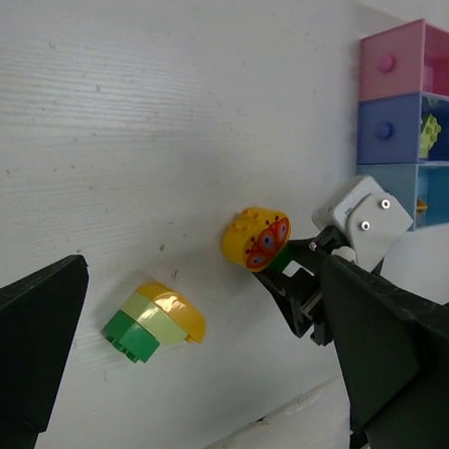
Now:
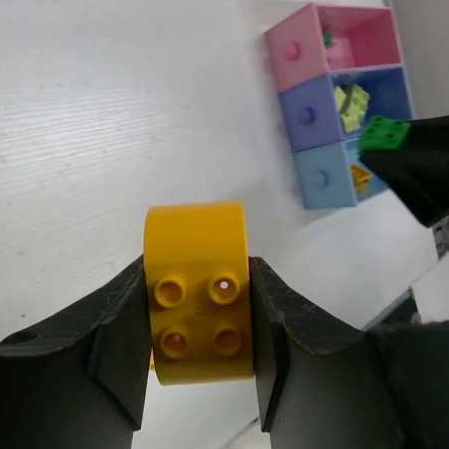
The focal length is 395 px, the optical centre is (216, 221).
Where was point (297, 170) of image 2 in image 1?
hidden
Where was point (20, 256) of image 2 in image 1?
[89, 190]
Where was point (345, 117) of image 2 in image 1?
[419, 142]
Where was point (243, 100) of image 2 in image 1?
[326, 99]
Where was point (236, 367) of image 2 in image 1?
moved
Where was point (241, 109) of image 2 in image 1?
[322, 107]
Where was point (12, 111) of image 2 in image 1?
[118, 44]
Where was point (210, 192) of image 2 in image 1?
[276, 181]
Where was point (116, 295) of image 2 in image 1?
on the gripper
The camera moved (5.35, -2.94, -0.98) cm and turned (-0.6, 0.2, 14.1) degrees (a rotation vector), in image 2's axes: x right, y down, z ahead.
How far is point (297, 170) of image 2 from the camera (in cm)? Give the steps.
Same point in image 1: hidden, so can't triangulate
Depth ≈ 48.9 cm
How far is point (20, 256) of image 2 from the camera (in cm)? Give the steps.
Same point in image 1: (89, 190)
Lens distortion: small
Corrected for the turn = (89, 190) rotated by (0.6, -0.2, -14.1) degrees = (83, 218)
Shift in x = 83 - 20 = 63 px
Pixels from centre = 83 - 216 = -133 px
Depth = (focal length * move right - pixels from centre * move ahead) / shift = (395 * 5.35 - (-133) * (-0.98)) / 63 = (2113.25 - 130.34) / 63 = 1982.91 / 63 = 31.5 cm
